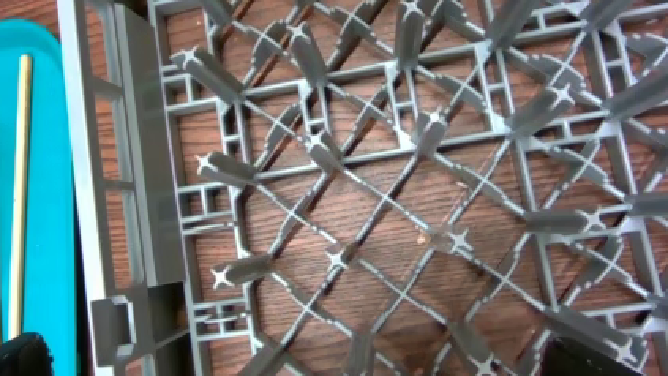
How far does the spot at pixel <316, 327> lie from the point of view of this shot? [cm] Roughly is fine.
It's about 31 cm away.

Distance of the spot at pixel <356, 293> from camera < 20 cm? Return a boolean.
false

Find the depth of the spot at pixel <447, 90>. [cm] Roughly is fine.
Close to 30 cm.

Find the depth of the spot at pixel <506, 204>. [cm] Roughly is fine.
Maybe 29 cm.

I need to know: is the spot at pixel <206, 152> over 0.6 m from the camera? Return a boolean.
false

